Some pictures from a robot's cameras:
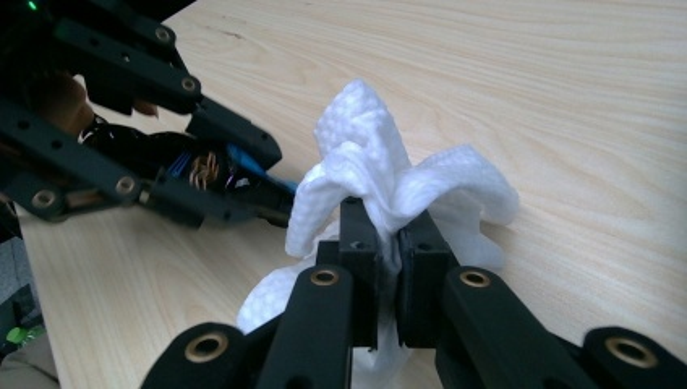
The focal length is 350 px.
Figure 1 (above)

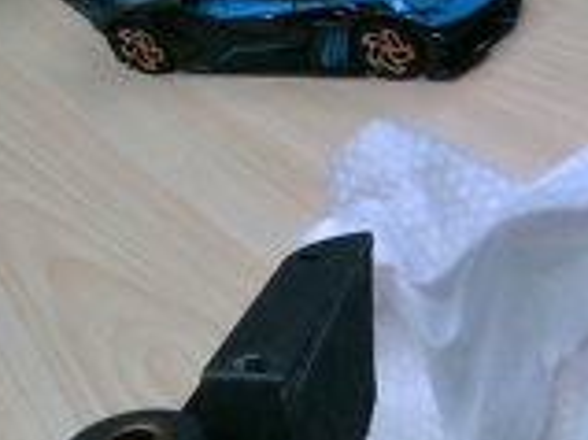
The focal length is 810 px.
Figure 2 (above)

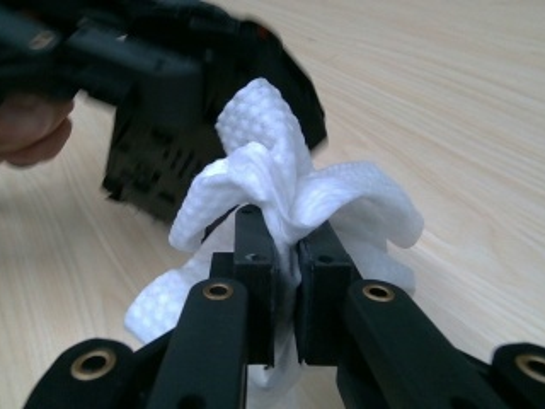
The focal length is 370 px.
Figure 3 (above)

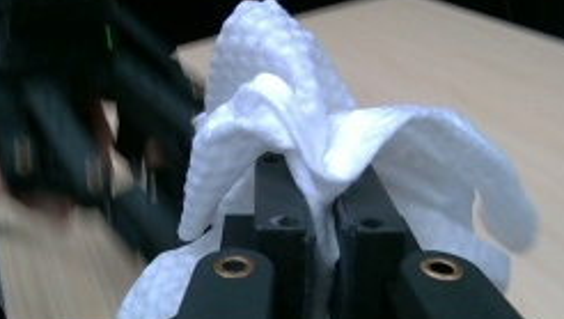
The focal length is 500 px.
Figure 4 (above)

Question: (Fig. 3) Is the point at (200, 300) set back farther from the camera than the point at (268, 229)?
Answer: No.

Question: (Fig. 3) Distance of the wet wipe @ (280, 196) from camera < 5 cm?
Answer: No.

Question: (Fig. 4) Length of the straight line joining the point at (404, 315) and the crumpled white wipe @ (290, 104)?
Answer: 4.1 cm.

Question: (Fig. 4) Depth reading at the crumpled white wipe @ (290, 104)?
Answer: 9.0 cm.

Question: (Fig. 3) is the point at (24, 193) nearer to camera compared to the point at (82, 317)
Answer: No.

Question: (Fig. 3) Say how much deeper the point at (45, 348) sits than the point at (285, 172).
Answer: 9.0 cm.

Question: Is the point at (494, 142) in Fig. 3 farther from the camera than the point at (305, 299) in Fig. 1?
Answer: Yes.

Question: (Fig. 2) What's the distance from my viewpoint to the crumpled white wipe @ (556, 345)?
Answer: 16.2 cm.

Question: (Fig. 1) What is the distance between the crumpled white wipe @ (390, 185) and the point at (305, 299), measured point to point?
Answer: 4.2 cm.

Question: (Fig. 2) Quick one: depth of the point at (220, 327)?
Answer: 20.7 cm.

